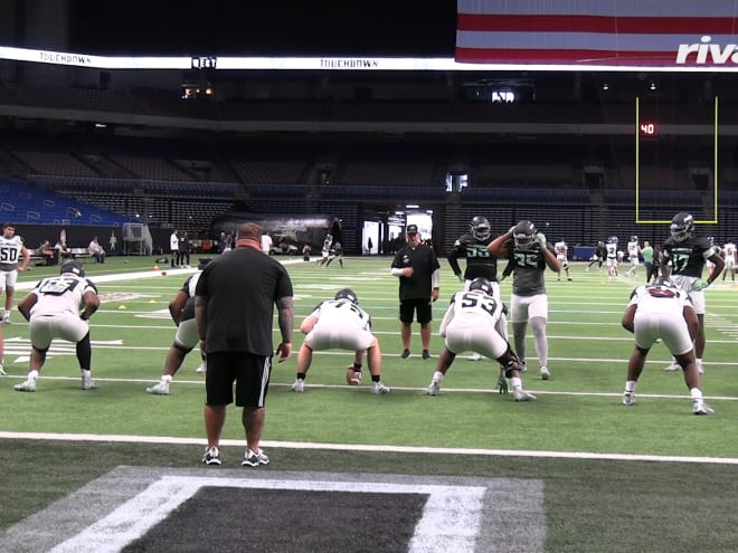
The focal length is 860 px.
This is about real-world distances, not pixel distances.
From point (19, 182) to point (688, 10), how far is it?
1438 inches

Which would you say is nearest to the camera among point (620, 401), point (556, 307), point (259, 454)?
point (259, 454)

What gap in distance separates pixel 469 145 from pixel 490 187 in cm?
455

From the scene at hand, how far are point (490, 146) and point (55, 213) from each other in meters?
27.9

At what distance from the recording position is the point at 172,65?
55.7m

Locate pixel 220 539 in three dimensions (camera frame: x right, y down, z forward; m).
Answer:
(-0.72, 1.27, 4.16)

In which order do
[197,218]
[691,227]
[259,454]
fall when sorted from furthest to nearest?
[197,218]
[691,227]
[259,454]

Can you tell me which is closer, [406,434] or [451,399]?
[406,434]

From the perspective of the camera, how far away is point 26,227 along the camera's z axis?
37.8m

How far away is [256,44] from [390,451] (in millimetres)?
52276

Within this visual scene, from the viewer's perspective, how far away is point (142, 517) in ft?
14.8

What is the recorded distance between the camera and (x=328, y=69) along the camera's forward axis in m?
55.1

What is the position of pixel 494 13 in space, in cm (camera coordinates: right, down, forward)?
(365, -762, 2497)

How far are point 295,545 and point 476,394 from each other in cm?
465

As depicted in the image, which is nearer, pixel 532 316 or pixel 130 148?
pixel 532 316

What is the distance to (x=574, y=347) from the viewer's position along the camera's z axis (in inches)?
484

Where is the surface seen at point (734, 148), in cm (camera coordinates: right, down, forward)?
(2228, -785, 5253)

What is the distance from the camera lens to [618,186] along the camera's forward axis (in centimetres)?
5294

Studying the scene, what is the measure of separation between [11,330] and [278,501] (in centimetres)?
1034

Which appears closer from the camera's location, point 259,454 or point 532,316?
point 259,454

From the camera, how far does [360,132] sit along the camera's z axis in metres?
55.9

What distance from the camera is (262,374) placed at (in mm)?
5629

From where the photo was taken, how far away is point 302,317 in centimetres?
1578
